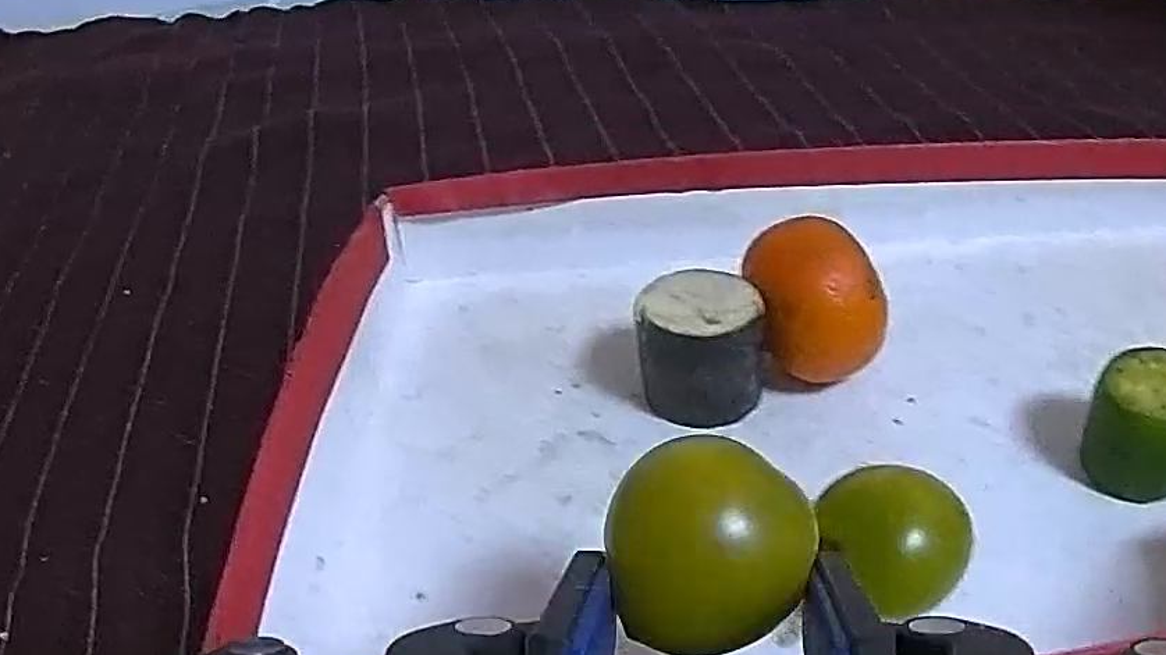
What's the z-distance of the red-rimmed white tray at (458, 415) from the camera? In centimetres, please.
27.3 cm
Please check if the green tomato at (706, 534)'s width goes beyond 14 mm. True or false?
true
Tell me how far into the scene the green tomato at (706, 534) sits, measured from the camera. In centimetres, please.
13.8 cm
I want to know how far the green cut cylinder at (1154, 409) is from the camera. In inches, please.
9.0 in
